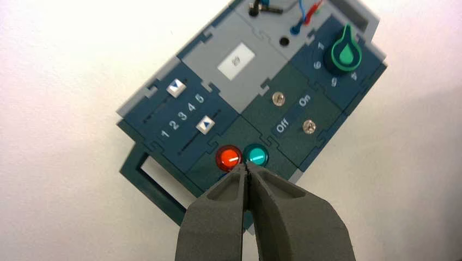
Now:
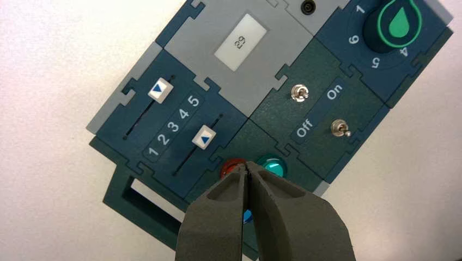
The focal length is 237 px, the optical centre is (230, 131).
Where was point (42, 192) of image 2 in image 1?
[58, 178]
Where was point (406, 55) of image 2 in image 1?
[355, 78]
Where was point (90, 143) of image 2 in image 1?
[117, 124]
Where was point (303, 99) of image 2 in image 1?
[281, 103]
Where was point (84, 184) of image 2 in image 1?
[96, 173]
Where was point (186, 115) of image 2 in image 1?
[193, 108]
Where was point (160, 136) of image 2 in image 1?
[172, 122]
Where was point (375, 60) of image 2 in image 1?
[333, 80]
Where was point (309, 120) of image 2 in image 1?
[285, 120]
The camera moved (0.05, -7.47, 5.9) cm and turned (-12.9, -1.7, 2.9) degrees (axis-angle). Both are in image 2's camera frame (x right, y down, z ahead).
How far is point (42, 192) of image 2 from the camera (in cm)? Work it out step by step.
In image 1: (58, 178)
Lens distortion: small
Without the rotation = (58, 178) rotated by (12.9, 1.7, -2.9) degrees = (73, 132)
Shift in y = 132 - 192 = -60 px
Pixels from centre = 132 - 131 = 1 px
Depth = (focal length * move down - pixels from centre * move ahead) / shift = (237 * (-7.47) - 1 * 5.9) / (-60) = (-1770.39 - 5.9) / (-60) = -1776.29 / (-60) = 29.6 cm
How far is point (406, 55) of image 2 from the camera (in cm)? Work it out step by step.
In image 1: (355, 78)
Lens distortion: small
Without the rotation = (355, 78) rotated by (12.9, 1.7, -2.9) degrees = (371, 9)
Shift in y = 9 - 55 = -46 px
Pixels from centre = 9 - 131 = -122 px
Depth = (focal length * move down - pixels from centre * move ahead) / shift = (237 * (-7.47) - (-122) * 5.9) / (-46) = (-1770.39 - (-719.8)) / (-46) = -1050.59 / (-46) = 22.8 cm
